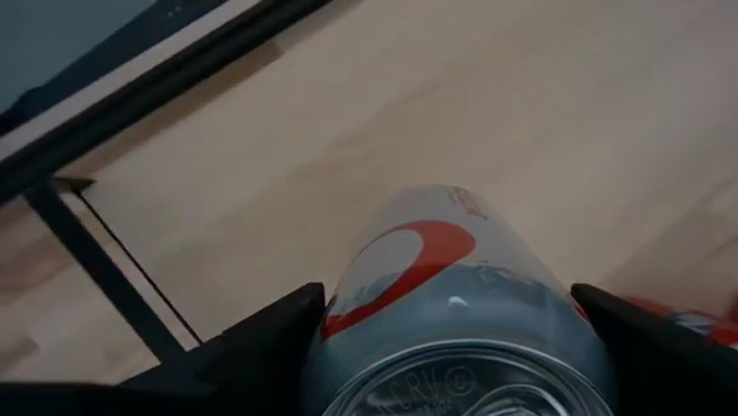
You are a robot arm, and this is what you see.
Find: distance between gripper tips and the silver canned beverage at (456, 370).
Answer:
0.041 metres
